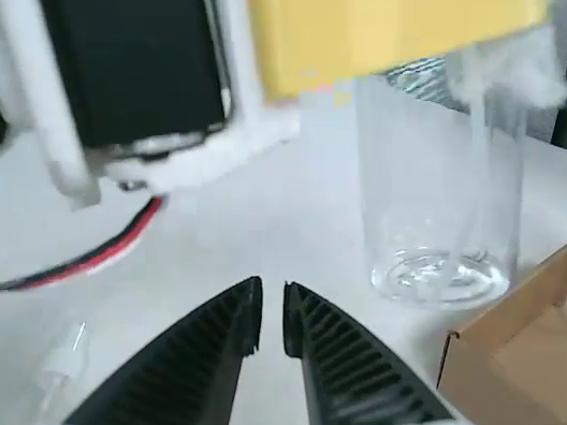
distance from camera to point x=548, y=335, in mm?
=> 310
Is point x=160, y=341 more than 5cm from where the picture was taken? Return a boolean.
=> true
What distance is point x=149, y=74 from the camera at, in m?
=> 0.108
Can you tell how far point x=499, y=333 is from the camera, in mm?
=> 289
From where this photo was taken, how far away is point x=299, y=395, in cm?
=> 27.5
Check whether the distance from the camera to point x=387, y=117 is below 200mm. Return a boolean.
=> false
